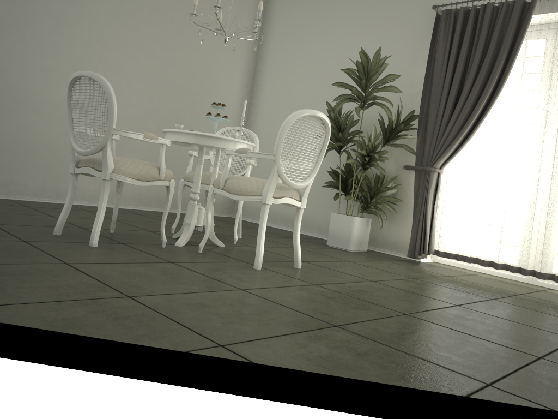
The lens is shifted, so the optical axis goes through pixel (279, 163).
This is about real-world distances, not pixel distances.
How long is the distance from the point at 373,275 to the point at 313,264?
0.44m

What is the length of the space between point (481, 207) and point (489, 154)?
51 centimetres

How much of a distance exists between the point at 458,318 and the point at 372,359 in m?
1.07

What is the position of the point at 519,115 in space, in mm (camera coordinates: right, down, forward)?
(2207, -440, 4412)

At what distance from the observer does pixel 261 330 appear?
1.76m

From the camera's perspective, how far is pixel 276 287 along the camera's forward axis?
2554 millimetres

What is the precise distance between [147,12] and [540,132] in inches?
177

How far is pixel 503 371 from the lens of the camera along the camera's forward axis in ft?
5.64

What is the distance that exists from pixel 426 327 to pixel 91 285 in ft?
4.87

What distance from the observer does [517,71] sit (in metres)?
4.56

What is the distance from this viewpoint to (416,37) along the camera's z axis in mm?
5369

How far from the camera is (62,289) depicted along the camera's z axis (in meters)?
1.89

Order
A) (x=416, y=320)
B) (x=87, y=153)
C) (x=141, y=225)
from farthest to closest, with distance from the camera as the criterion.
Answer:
(x=141, y=225) → (x=87, y=153) → (x=416, y=320)

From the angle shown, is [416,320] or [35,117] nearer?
[416,320]

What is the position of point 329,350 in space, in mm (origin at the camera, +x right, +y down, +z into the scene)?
(173, 640, 1652)

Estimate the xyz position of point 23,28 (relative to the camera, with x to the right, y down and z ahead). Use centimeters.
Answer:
(-258, -137, 486)

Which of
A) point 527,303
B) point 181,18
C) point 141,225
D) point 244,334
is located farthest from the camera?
point 181,18

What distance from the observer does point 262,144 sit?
22.4 feet

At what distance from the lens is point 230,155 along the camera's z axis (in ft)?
10.7

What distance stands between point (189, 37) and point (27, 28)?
199 cm

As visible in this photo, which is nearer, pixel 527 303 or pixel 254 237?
pixel 527 303

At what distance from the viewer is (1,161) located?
4.80 meters

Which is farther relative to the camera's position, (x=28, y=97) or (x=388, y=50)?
(x=388, y=50)
